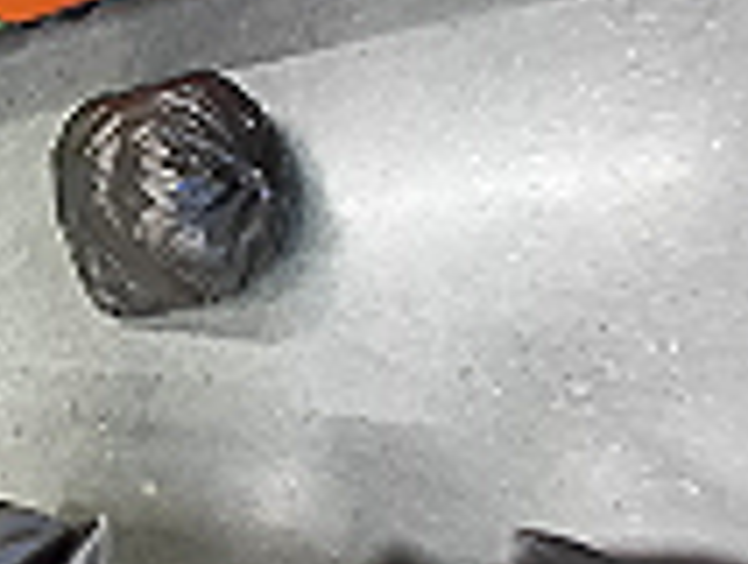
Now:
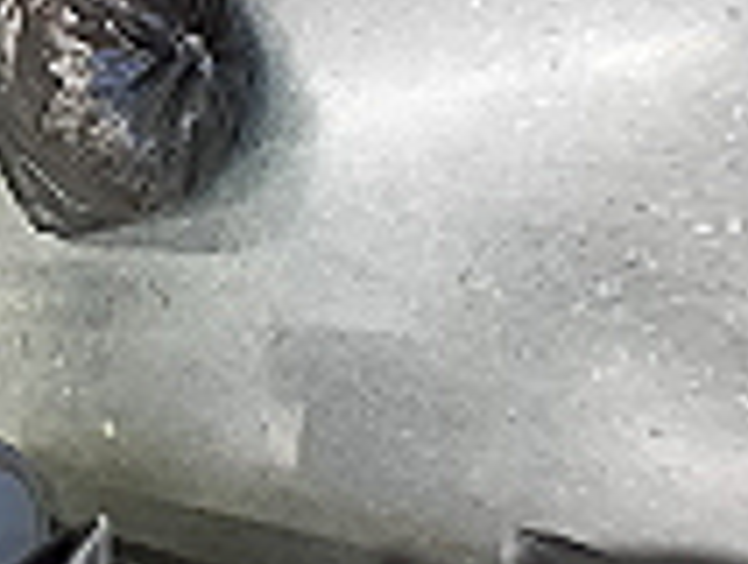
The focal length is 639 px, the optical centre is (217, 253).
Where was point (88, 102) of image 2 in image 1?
[174, 217]
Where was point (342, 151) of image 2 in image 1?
[366, 264]
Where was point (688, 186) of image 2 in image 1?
[638, 313]
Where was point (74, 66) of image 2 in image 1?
[165, 189]
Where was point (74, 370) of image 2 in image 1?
[118, 435]
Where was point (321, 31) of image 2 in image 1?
[352, 167]
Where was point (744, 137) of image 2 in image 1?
[679, 280]
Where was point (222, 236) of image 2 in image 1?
[263, 327]
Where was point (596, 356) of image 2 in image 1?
[570, 443]
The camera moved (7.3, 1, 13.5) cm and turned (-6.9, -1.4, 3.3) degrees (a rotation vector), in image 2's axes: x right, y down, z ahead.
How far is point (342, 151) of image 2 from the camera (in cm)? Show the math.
Match in image 1: (366, 264)
Lens distortion: small
Without the rotation = (366, 264) rotated by (6.9, 1.4, -3.3) degrees = (382, 177)
Parallax in x = 382 - 342 = 40 px
Pixels from centre = 382 - 217 = 165 px
Depth = (focal length * move right - pixels from centre * move ahead) / parallax = (639 * 7.3 - 165 * 13.5) / 40 = (4664.7 - 2227.5) / 40 = 2437.2 / 40 = 60.9 cm
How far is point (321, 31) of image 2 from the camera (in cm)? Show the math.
Match in image 1: (352, 167)
Lens distortion: small
Without the rotation = (352, 167) rotated by (6.9, 1.4, -3.3) degrees = (364, 78)
Parallax in y = 78 - 31 = 47 px
Pixels from centre = 78 - 253 = -175 px
Depth = (focal length * move down - pixels from centre * move ahead) / parallax = (639 * 1 - (-175) * 13.5) / 47 = (639 - (-2362.5)) / 47 = 3001.5 / 47 = 63.9 cm
